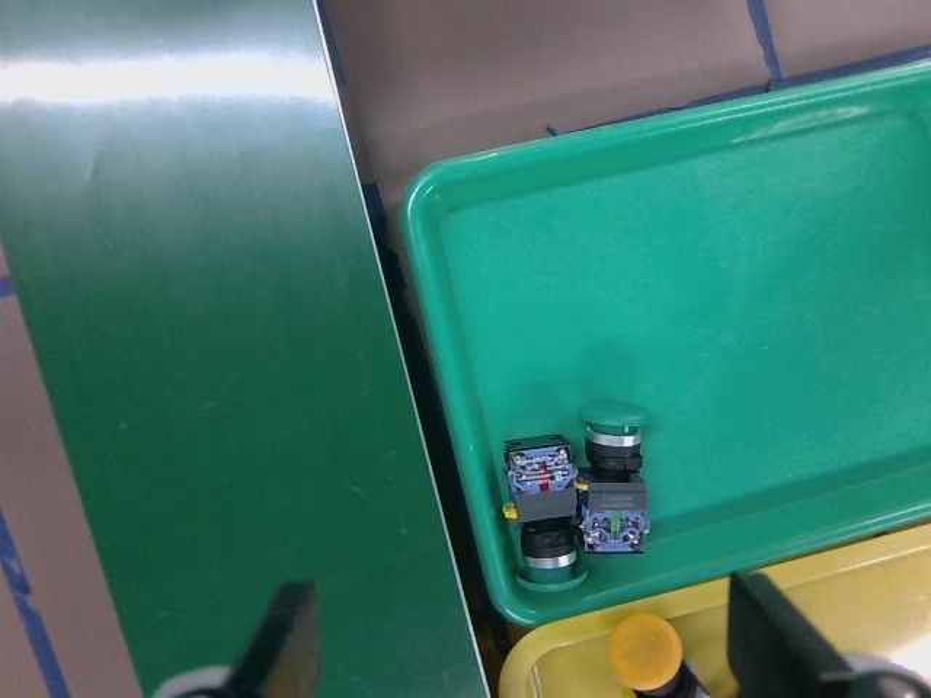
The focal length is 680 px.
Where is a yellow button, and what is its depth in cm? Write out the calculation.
Pixel: (645, 646)
Edges: (608, 652), (681, 652)
Size in pixels = 681 - 608 = 73 px
Real size: about 3.6 cm
Depth = focal length * real size / size in pixels = 680 * 3.6 / 73 = 33.5 cm
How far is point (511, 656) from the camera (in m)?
0.360
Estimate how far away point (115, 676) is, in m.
0.366
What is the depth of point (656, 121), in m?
0.351
